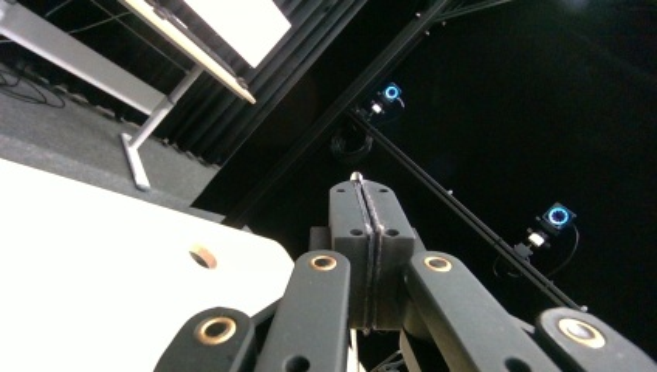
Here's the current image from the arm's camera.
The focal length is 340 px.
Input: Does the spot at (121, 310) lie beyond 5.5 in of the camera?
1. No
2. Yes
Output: 2.
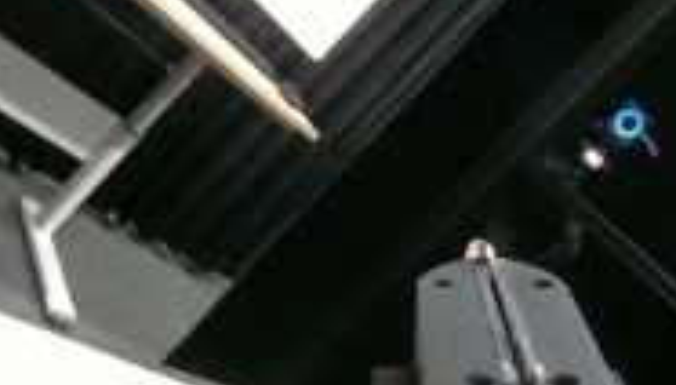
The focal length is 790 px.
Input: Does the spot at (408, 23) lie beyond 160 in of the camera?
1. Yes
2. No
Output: 2.
